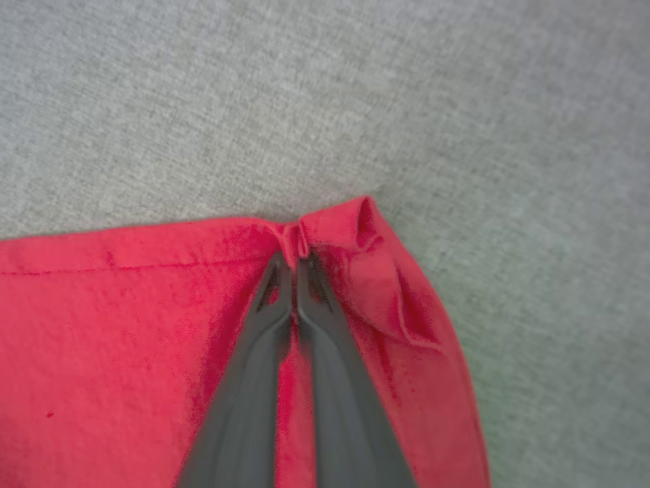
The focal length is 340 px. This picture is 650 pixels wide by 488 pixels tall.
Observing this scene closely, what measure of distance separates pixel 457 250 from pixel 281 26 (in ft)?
0.250

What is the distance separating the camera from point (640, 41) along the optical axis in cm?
8.4

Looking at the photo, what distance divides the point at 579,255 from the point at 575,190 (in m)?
0.017

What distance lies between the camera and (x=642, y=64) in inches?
3.33

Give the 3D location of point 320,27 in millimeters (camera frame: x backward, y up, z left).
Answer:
(-88, 58, 1)

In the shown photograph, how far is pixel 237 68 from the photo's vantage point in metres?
0.091

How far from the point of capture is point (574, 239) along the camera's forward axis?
91mm

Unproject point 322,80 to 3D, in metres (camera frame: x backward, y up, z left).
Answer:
(-0.089, 0.044, 0.001)

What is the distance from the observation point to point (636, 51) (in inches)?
3.31

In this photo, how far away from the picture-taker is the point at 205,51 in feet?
0.301

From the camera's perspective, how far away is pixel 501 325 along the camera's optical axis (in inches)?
3.68

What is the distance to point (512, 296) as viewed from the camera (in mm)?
92

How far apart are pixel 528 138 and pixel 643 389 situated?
0.080 meters

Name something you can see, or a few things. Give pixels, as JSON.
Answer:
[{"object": "red hem", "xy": [332, 227]}]

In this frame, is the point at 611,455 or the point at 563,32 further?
the point at 611,455

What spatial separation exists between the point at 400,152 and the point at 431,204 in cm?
1.6
